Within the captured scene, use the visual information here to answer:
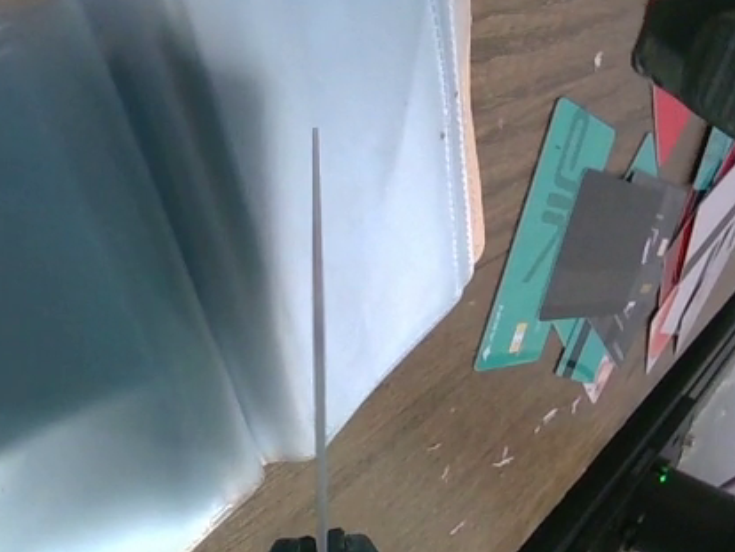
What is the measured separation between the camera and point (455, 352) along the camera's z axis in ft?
0.683

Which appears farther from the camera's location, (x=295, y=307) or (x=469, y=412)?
(x=469, y=412)

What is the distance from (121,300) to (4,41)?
0.123 ft

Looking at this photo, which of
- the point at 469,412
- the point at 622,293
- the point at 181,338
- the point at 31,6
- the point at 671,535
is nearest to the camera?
the point at 31,6

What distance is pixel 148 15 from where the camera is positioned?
8.6 cm

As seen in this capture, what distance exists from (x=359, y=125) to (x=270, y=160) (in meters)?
0.021

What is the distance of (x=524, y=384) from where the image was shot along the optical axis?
263 mm

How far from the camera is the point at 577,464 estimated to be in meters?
0.364

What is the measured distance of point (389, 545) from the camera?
214mm

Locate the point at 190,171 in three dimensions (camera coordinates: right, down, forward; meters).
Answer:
(-0.025, -0.015, 0.097)

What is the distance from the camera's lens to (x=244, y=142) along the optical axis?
0.100 metres

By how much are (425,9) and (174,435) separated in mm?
85

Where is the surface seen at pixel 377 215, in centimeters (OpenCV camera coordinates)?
(0.2, -1.1, 13.2)

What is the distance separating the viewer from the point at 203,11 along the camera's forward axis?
8.9 cm

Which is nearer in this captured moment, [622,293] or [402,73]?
[402,73]

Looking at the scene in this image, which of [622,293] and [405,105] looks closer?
[405,105]

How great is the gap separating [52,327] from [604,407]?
328 mm

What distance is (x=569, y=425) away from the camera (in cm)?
32.7

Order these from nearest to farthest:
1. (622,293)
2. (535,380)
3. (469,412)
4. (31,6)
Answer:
1. (31,6)
2. (469,412)
3. (535,380)
4. (622,293)

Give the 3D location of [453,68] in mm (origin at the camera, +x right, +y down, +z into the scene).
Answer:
(16, -39, 135)

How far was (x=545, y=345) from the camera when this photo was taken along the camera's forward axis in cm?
26.5
